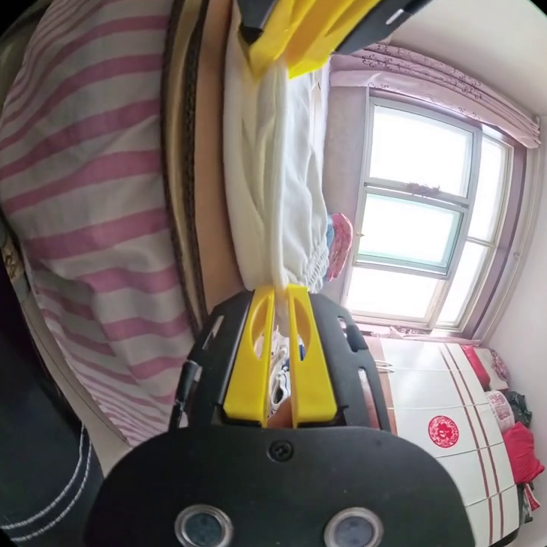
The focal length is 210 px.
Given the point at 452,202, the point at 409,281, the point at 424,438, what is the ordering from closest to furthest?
the point at 424,438 → the point at 452,202 → the point at 409,281

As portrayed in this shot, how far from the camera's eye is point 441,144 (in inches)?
90.07

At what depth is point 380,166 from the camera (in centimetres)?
272.2

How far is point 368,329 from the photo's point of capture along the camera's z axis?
3.530 metres

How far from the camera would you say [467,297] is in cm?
315.9

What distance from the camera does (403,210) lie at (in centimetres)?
290.7

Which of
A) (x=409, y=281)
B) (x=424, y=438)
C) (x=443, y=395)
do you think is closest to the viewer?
(x=424, y=438)

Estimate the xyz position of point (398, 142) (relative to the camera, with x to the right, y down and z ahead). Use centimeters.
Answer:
(184.3, -200.5, 250.7)

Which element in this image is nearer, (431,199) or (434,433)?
(434,433)

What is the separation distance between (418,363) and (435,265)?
182.1 centimetres

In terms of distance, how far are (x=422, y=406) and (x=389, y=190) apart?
304.0cm

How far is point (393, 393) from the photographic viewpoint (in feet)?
6.817

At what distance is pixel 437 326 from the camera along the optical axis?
3.625 metres

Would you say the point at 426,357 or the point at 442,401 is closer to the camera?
the point at 442,401

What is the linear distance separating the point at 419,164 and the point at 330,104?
162.0 cm

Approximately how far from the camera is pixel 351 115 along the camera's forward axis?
229.3cm

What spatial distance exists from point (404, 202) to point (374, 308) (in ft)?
6.670

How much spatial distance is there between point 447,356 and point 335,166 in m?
3.439

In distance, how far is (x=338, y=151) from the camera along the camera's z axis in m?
2.556

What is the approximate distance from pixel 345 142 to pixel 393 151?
828mm

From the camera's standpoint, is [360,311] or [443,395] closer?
[443,395]

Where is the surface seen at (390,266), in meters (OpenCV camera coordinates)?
(1.987, -0.136, 3.251)

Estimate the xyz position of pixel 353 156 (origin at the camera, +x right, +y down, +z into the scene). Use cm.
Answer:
(108.9, -163.4, 254.9)
